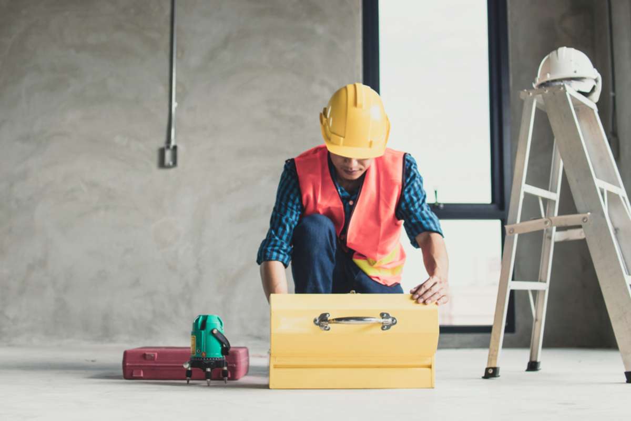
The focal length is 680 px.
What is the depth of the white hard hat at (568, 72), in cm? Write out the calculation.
Opposite edges: (538, 68), (602, 84)
Real span ≈ 23.9 cm
Apparent span = √((602 − 538)² + (84 − 68)²) = 66 px
Depth = focal length × real span / apparent span = 680 × 23.9 / 66 = 246.2 cm
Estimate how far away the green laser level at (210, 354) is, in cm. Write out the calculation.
Opposite edges: (212, 314), (208, 385)
Real span ≈ 21.1 cm
Apparent span = √((212 − 208)² + (385 − 314)²) = 71 px
Depth = focal length × real span / apparent span = 680 × 21.1 / 71 = 202.1 cm
